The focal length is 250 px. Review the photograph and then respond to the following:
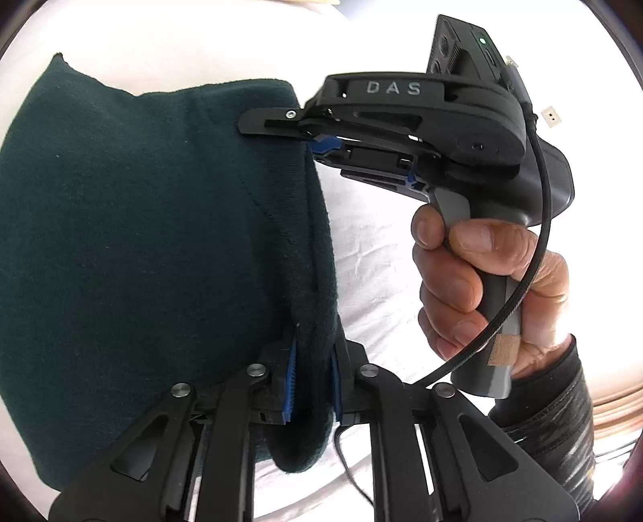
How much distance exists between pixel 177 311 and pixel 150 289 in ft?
0.061

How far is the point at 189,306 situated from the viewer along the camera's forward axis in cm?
11.9

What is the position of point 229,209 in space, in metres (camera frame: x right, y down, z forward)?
(-0.045, -0.028, 0.128)

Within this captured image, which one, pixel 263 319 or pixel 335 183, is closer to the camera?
pixel 263 319

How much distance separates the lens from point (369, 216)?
0.256 meters

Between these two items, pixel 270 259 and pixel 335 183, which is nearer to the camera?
pixel 270 259

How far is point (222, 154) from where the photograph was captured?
12.8 cm

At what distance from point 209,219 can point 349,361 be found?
0.100 metres

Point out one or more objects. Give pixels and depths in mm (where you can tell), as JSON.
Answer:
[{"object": "dark green knitted garment", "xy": [141, 241], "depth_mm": 110}, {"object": "white bed sheet", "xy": [374, 281]}]

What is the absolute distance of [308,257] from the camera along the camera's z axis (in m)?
0.119

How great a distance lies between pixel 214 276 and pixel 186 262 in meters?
0.017

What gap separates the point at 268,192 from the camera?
0.127 metres

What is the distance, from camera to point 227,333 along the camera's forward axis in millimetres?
121

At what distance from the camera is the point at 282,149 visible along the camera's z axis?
0.127 meters

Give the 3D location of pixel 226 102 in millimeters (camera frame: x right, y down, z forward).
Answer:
(-54, -99, 126)

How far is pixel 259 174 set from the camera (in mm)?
128

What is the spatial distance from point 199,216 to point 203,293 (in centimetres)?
4.2
